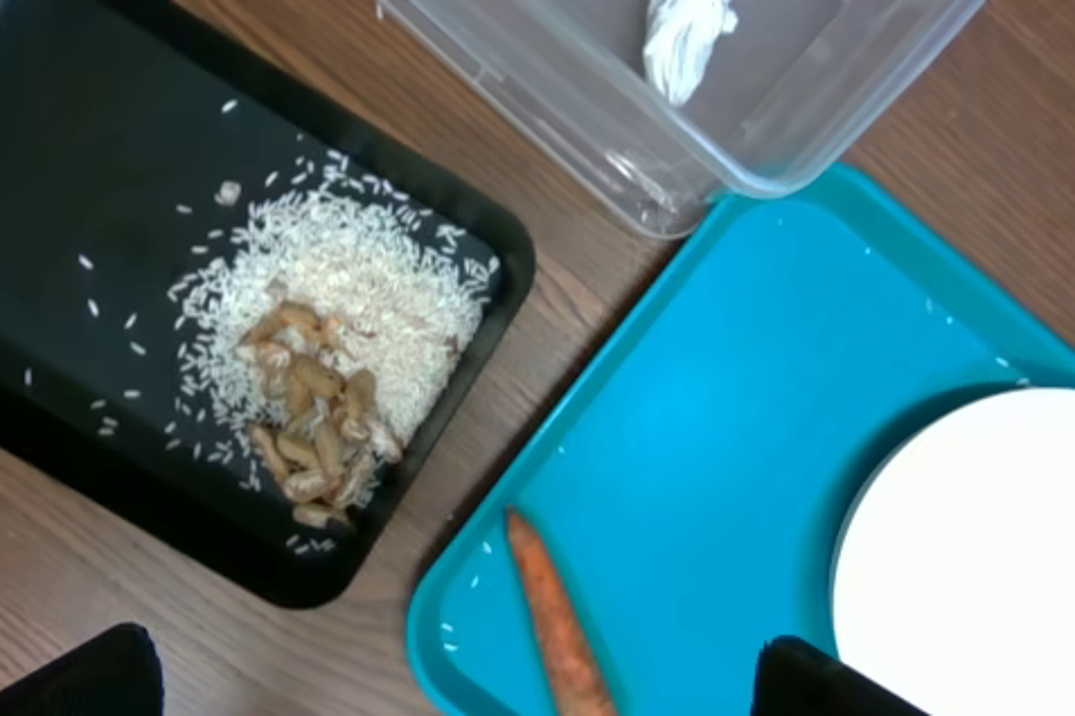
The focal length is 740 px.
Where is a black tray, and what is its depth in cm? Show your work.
Location: (64, 133)
Opposite edges: (24, 458), (256, 56)
Apparent span = √((256 - 24)² + (458 - 56)²) = 464 px
Actual span ≈ 19.9 cm
Distance from the camera = focal length · actual span / apparent span = 740 · 19.9 / 464 = 31.7 cm
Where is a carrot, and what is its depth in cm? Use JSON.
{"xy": [575, 676], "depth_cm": 32.2}
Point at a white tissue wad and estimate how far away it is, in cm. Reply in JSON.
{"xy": [679, 43], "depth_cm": 29.9}
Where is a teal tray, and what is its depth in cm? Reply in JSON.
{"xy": [821, 329], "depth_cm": 33.7}
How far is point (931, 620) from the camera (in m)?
0.347
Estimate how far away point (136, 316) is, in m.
0.324
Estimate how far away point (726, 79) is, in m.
0.322
